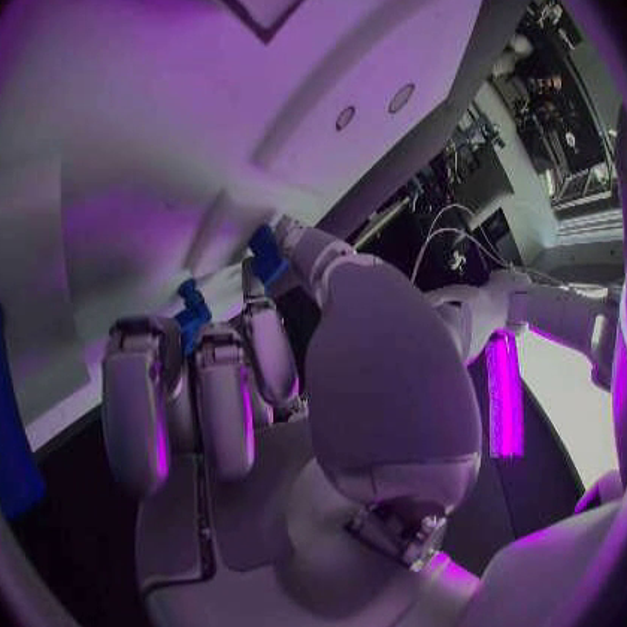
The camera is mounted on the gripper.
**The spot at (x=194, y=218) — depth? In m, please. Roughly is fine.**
Looks like 0.08 meters.

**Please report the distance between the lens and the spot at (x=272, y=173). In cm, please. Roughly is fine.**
Its depth is about 9 centimeters.

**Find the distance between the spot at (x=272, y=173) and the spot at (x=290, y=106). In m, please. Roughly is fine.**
0.03 meters

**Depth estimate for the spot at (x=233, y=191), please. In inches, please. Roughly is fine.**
Estimated at 3 inches.

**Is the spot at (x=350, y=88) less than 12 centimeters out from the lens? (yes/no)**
yes

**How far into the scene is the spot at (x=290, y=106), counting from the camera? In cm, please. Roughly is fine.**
Roughly 6 centimeters.

